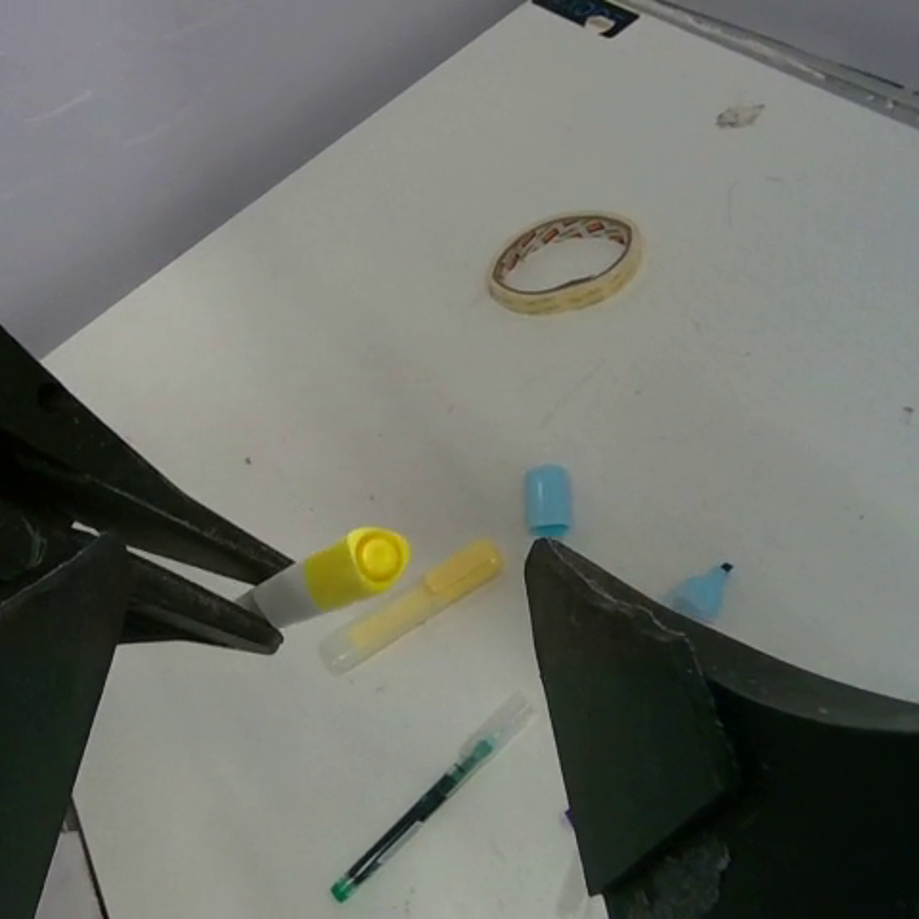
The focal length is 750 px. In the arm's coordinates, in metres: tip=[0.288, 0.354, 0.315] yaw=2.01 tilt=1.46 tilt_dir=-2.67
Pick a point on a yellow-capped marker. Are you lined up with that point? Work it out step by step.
Yellow-capped marker: at (355, 569)
Where the gripper would land if it went straight down: (539, 794)
Gap right in the picture ≈ 0.008 m (as if seen from straight overhead; perspective puts the point's pixel left of the landing spot)
Gap up in the picture ≈ -0.008 m (as if seen from straight overhead; perspective puts the point's pixel above the landing spot)
Picture right, in the arm's axes = (cos(yaw), sin(yaw)) = (cos(2.01), sin(2.01)) = (-0.425, 0.905)
Picture up, in the arm's axes = (-sin(yaw), cos(yaw)) = (-0.905, -0.425)
Move = gap right · picture right + gap up · picture up = 0.008 · (-0.425, 0.905) + (-0.008) · (-0.905, -0.425) = (0.004, 0.011) m
Target = tip + move = (0.288, 0.354) + (0.004, 0.011) = (0.292, 0.365) m
Length of the move = √(0.004² + 0.011²) = 0.012 m
Lined up (within 0.02 m)? 0.012 < 0.02, so yes
